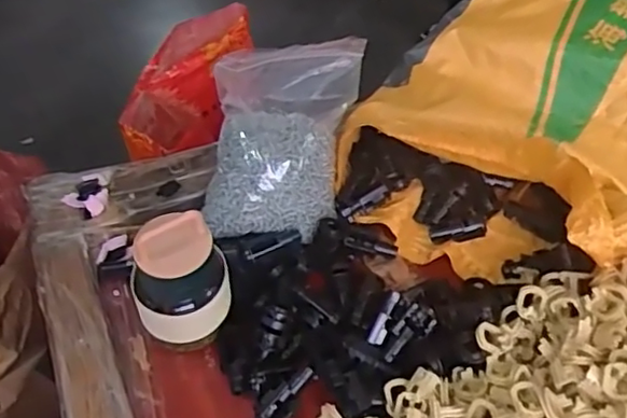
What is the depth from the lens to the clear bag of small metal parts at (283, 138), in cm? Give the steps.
Edge pixels: (308, 44), (306, 241)
Physical size parallel to the image plane ≈ 19.5 cm
Size in pixels = sqrt((308 - 306)^2 + (241 - 44)^2) = 197 px
Focal length ≈ 630 px
Depth = focal length * physical size / size in pixels = 630 * 19.5 / 197 = 62.4 cm
